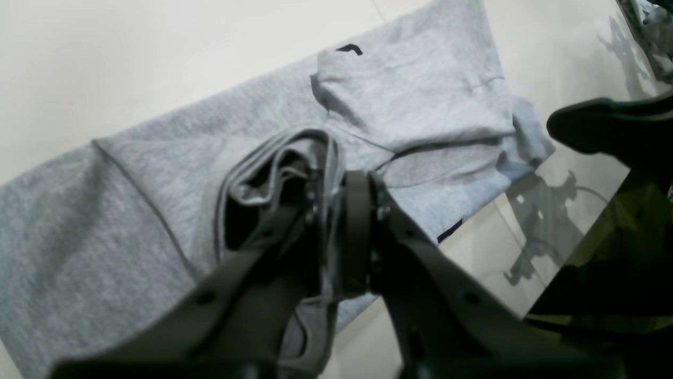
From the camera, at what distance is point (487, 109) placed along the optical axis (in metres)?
0.279

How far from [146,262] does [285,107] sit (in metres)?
0.131

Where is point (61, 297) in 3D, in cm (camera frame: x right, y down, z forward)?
(-14.1, 5.5, 14.6)

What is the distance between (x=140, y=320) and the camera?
15.5 cm

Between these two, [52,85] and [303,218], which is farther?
[52,85]

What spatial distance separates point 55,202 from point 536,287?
15.09 inches

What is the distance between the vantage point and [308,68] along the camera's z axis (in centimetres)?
22.3

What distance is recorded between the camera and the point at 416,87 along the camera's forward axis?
256 mm

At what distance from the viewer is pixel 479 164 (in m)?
0.274

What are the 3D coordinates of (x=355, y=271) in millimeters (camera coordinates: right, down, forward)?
(6, 27, 96)

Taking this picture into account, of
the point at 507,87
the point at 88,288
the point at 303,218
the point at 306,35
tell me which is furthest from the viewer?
the point at 507,87

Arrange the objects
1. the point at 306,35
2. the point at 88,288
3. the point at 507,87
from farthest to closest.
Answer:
the point at 507,87, the point at 306,35, the point at 88,288

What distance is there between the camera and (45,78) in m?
0.167

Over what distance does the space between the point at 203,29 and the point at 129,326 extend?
192mm

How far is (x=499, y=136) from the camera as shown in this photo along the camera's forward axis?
0.281m

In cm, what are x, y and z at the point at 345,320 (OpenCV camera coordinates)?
(0.6, 8.8, 19.3)

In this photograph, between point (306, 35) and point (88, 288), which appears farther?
point (306, 35)

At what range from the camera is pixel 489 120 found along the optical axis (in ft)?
0.896

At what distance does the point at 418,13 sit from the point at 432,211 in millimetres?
190

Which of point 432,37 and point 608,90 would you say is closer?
point 432,37

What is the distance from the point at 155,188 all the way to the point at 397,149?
0.172 m

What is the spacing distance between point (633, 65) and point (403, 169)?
0.459 m

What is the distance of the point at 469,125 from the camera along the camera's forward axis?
0.859 feet
